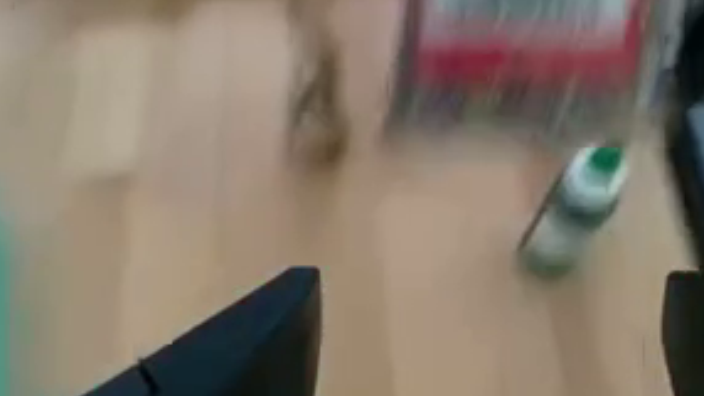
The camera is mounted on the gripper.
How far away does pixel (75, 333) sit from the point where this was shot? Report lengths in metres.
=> ~0.425 metres
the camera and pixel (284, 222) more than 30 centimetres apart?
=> Yes
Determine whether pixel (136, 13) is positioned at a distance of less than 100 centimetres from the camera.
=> Yes
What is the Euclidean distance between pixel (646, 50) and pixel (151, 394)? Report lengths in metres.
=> ~0.086 metres
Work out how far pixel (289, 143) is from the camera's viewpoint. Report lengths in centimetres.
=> ~49.1 centimetres
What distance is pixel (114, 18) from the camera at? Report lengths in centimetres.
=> ~53.0 centimetres
